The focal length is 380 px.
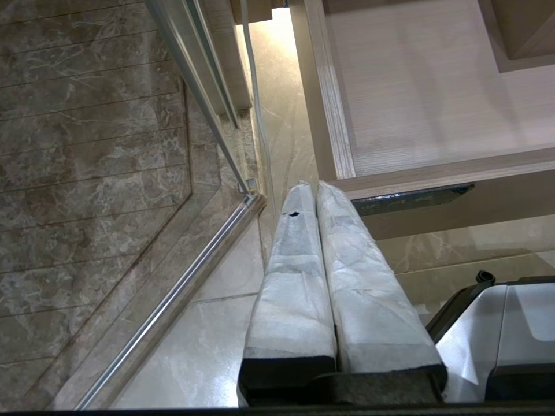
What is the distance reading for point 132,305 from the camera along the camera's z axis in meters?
0.65

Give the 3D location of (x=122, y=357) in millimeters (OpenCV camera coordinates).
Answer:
(-254, 246, 617)

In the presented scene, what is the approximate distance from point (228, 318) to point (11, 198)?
1.558 feet

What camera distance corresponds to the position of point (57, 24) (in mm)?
836

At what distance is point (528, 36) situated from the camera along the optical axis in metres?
0.43

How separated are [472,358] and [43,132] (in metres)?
0.83

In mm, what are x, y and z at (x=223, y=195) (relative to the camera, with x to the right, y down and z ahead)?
(-98, -22, 683)

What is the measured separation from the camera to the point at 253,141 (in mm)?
711

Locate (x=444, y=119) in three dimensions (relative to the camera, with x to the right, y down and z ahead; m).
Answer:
(0.202, -0.106, 0.458)

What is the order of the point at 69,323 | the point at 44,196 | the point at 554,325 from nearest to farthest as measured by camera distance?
the point at 554,325 < the point at 69,323 < the point at 44,196

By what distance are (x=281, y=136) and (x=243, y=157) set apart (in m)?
0.11

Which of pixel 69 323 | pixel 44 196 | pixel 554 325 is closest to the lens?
pixel 554 325

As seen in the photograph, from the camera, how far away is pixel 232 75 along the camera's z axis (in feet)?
1.99

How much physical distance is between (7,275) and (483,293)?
76.5 centimetres

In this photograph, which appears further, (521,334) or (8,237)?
(8,237)

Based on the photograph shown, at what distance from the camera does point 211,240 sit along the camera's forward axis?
2.164ft

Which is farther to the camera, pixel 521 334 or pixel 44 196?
pixel 44 196

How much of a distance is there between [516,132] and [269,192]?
0.40 m

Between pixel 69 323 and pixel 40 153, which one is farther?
pixel 40 153

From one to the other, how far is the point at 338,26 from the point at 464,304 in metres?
0.38

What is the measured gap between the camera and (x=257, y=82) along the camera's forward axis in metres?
0.78

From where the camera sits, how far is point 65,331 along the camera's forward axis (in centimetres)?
64.9

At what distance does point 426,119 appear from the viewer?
1.508 ft
